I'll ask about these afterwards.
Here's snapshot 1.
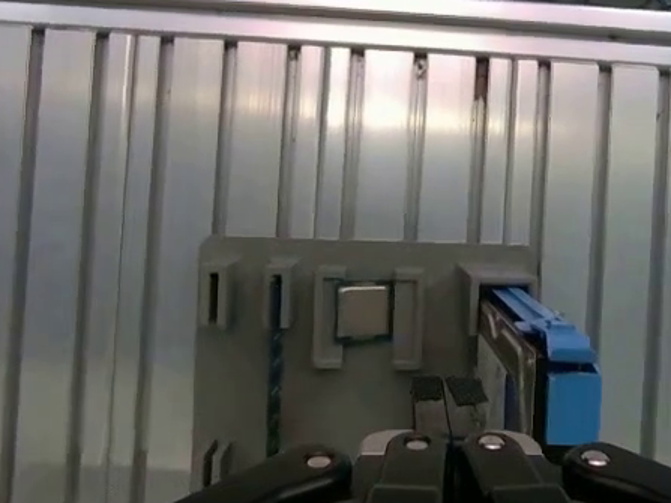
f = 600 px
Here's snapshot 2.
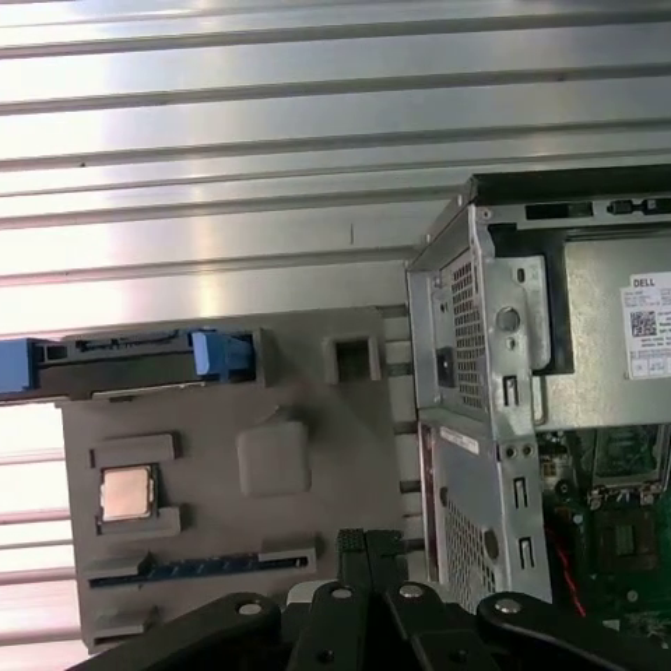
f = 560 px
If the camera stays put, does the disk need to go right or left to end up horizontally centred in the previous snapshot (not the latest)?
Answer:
Left.
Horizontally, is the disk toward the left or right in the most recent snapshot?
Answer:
Left.
